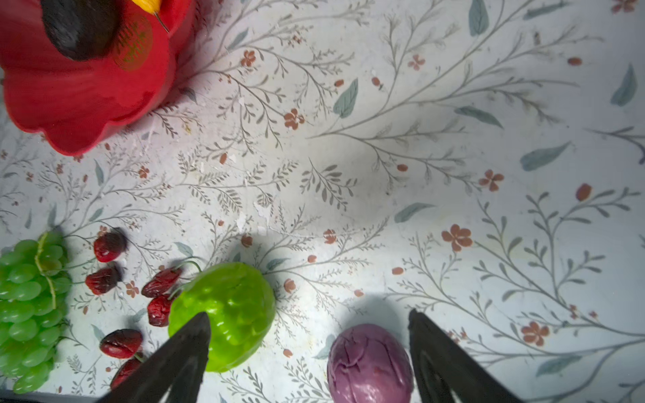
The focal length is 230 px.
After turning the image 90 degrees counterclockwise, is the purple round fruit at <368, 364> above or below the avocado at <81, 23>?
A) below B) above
B
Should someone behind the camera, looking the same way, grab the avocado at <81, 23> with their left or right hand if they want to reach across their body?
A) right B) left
A
